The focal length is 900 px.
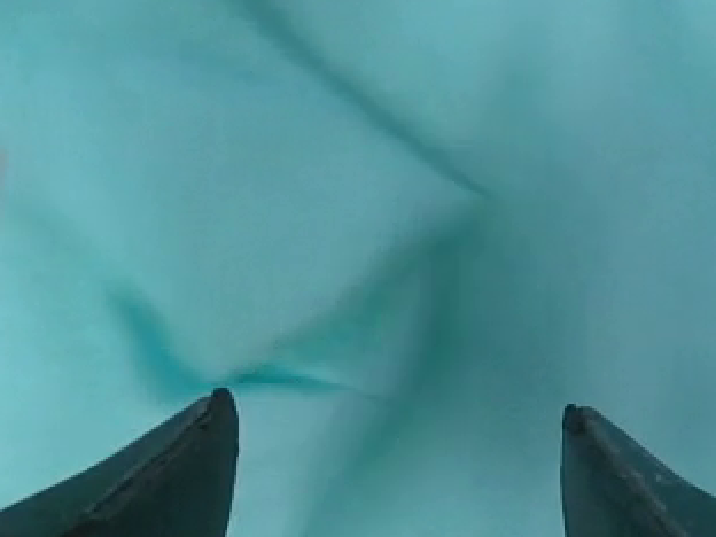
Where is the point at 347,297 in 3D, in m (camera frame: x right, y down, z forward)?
(-0.002, 0.007, 0.227)

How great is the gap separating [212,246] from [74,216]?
3.6 cm

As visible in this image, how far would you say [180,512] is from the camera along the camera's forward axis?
11.1cm

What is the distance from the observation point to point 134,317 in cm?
23.2

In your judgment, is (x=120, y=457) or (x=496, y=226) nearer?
(x=120, y=457)

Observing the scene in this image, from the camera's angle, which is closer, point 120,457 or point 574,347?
point 120,457

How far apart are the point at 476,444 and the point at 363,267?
0.173 ft

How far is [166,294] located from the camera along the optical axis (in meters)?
0.231

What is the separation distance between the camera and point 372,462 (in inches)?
8.86

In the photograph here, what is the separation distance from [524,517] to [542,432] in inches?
0.87

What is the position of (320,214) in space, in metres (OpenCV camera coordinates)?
(-0.009, -0.013, 0.229)

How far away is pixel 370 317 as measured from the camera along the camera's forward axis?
226 millimetres

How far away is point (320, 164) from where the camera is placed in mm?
229

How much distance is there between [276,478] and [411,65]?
0.109 meters

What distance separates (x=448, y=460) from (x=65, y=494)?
0.135m

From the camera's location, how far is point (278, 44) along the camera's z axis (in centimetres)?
23.1

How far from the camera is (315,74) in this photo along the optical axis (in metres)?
0.230

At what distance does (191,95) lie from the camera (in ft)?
0.764

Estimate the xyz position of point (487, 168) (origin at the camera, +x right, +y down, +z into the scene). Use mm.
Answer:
(33, -25, 225)

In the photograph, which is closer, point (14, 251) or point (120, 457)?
point (120, 457)

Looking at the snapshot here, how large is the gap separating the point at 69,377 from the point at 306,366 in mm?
60
